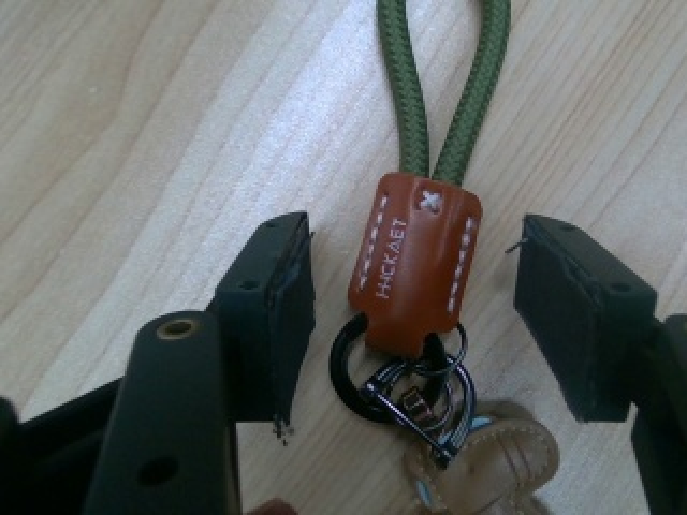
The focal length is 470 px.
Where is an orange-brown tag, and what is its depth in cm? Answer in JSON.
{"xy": [406, 286], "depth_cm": 10.3}
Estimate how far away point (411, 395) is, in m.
0.11
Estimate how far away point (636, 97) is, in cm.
12.0
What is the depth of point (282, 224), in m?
0.09
